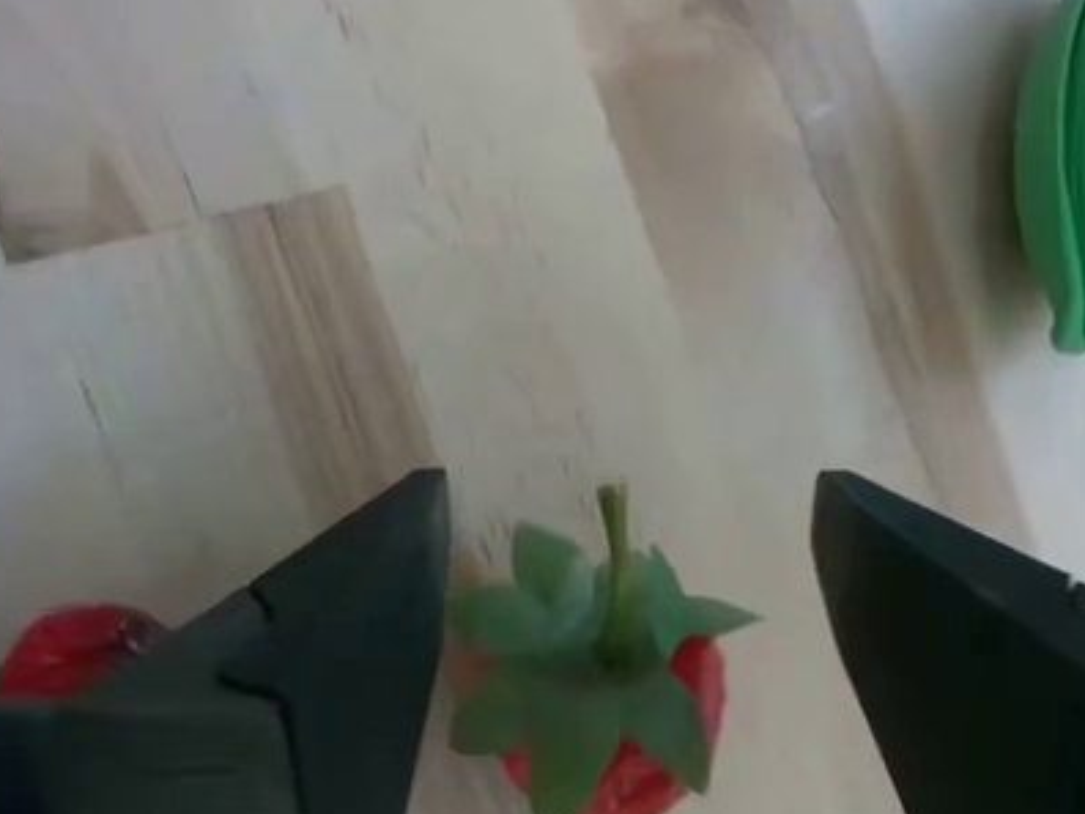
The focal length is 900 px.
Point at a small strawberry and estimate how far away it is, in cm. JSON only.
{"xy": [595, 703], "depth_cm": 11.0}
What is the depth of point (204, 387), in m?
0.121
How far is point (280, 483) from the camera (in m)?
0.123
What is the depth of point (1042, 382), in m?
0.177
